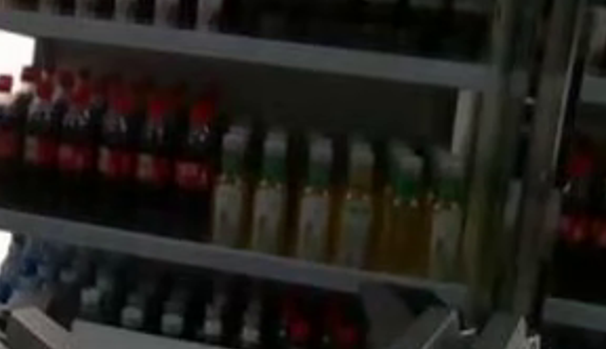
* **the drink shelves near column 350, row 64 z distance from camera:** 115.4 centimeters.
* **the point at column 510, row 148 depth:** 109.0 centimeters.
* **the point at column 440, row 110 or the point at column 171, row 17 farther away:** The point at column 440, row 110.
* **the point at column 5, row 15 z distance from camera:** 113.9 centimeters.
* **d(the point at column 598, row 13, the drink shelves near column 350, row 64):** 38.7 centimeters.
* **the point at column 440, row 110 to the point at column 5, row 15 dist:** 88.9 centimeters.
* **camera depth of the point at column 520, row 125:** 107.0 centimeters.
